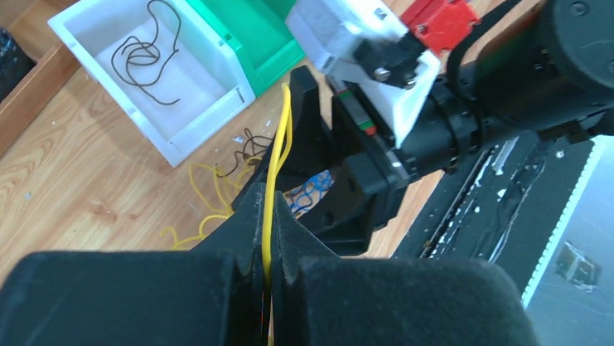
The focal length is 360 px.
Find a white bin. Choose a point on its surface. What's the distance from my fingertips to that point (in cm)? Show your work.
Where the fingertips would meet: pixel (267, 195), depth ≈ 14.9 cm
White bin: pixel (124, 12), depth ≈ 39.9 cm
Forward = object depth − fingertip depth = 39.9 − 14.9 = 25.0 cm
Right of the fingertips ≈ -16.1 cm
Down from the fingertips ≈ -17.4 cm
Straight-line distance = √(forward² + right² + down²) = √(25.0² + (-16.1)² + (-17.4)²) = 34.5 cm
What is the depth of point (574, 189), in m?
0.47
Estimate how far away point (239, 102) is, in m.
0.40
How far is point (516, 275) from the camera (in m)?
0.43
